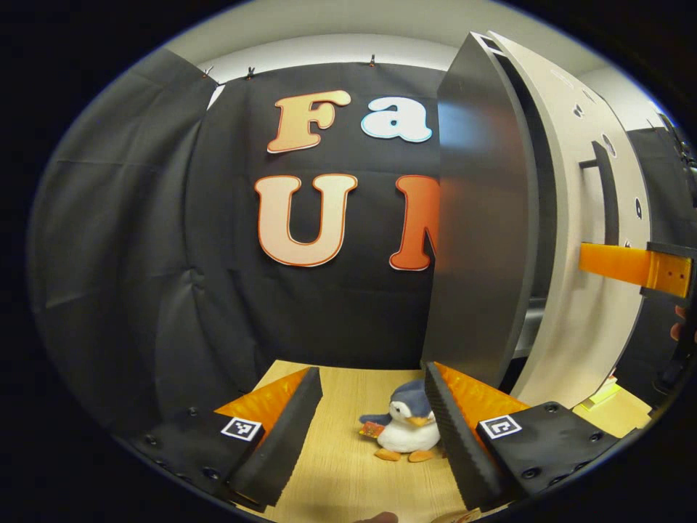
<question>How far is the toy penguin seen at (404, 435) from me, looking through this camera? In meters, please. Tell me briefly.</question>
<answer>From the lens, the toy penguin seen at (404, 435) is about 0.30 m away.</answer>
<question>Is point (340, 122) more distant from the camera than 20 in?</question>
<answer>yes</answer>
